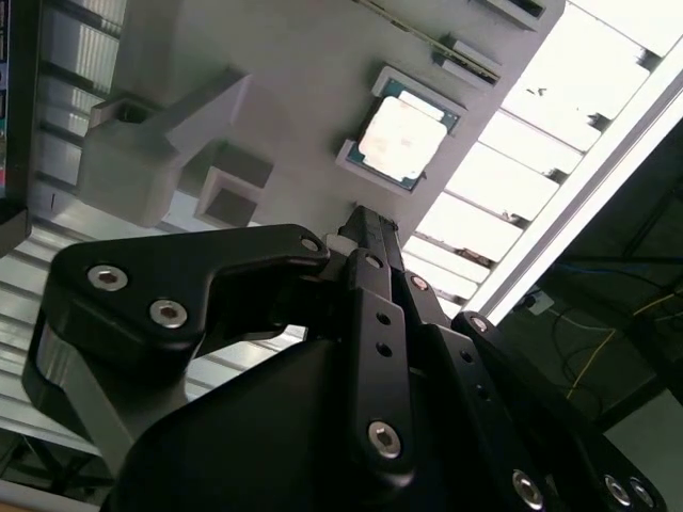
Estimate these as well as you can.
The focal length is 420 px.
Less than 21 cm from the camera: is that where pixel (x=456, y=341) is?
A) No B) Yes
B
